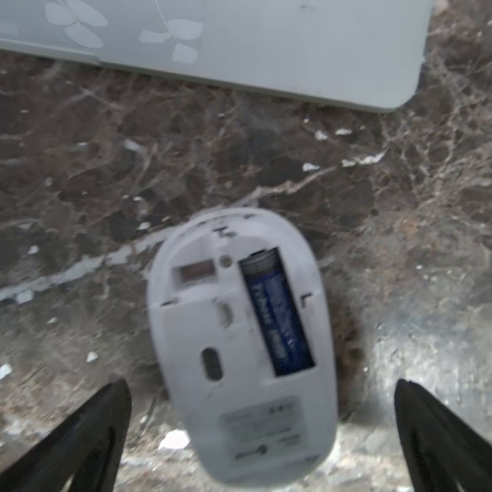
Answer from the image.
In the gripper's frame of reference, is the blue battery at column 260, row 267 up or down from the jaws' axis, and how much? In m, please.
up by 0.039 meters
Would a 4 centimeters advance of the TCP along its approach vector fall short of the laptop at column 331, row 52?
yes
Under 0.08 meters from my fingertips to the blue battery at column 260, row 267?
yes
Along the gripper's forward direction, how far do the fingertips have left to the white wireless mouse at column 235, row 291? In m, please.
0.011 meters
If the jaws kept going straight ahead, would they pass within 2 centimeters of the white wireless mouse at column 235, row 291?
no
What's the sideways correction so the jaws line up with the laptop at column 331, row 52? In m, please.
right by 0.028 meters
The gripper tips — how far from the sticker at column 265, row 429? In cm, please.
1.0 centimeters
